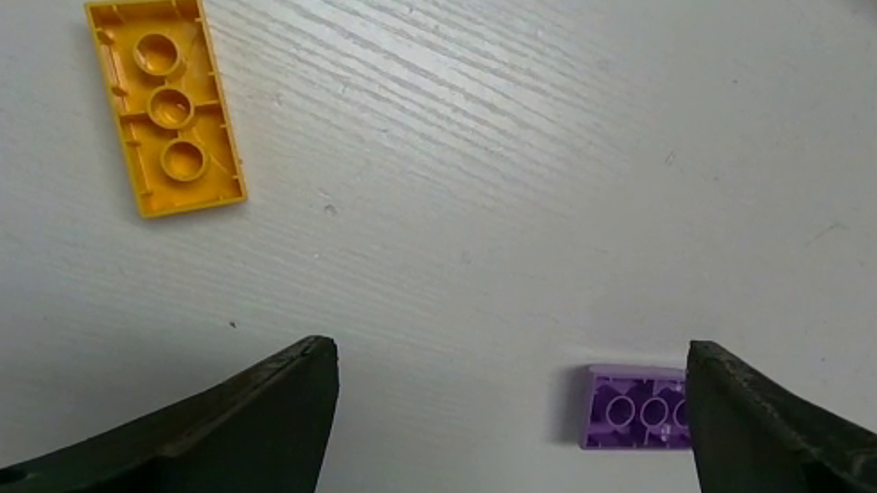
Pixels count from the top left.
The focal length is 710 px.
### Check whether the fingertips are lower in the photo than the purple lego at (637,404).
no

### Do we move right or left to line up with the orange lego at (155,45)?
left

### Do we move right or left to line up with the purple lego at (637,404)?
right

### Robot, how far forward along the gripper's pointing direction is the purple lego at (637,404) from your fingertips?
61 millimetres

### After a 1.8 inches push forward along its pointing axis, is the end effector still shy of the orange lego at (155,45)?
yes

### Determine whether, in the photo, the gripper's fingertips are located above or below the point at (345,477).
above

